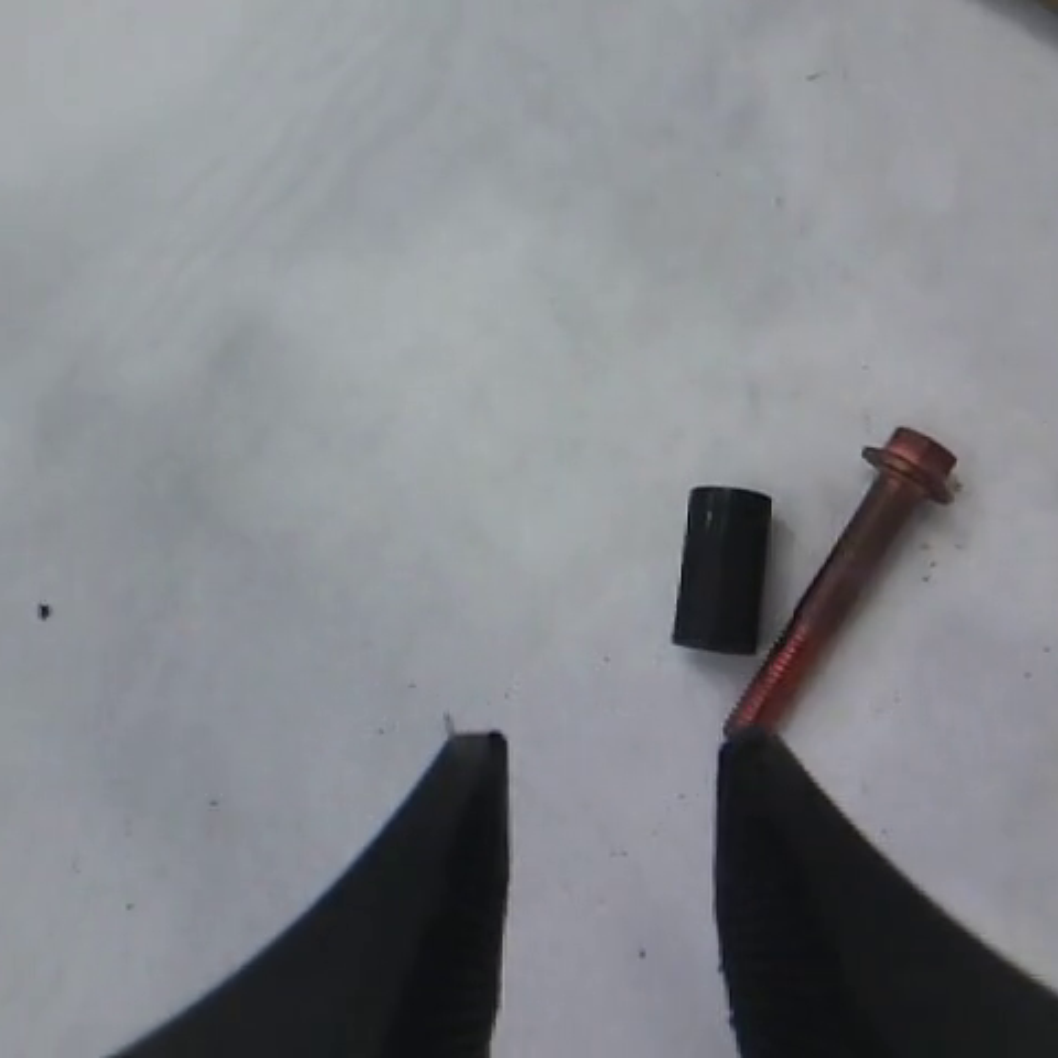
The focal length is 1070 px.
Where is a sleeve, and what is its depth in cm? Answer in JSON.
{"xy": [724, 569], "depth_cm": 22.4}
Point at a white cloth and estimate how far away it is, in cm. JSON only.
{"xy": [219, 329], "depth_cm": 27.5}
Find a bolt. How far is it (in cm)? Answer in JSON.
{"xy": [840, 578], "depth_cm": 22.3}
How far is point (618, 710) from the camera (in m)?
0.236
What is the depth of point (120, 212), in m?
0.288
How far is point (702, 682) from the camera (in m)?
0.233
